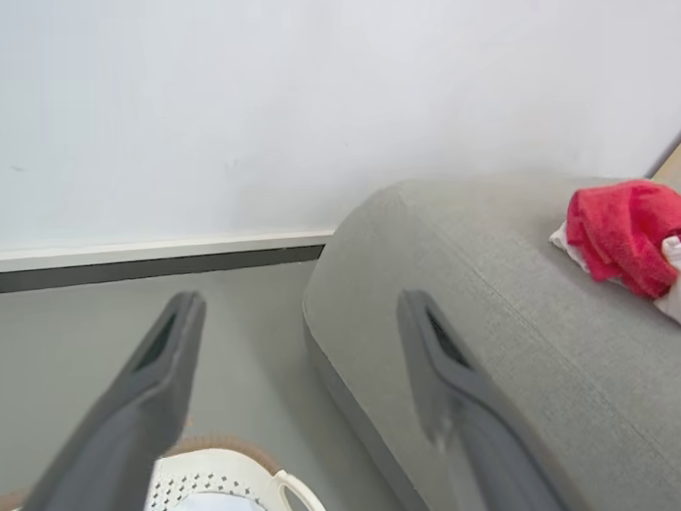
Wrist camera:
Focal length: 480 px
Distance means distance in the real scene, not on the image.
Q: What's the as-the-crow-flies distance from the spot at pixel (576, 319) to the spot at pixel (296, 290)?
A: 50.5 centimetres
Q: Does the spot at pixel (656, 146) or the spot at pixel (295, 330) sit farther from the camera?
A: The spot at pixel (656, 146)
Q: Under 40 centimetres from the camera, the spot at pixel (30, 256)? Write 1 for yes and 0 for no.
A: 0
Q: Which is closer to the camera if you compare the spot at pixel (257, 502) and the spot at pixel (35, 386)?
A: The spot at pixel (257, 502)
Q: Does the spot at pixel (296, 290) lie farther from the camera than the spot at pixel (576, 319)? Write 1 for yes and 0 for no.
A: 1
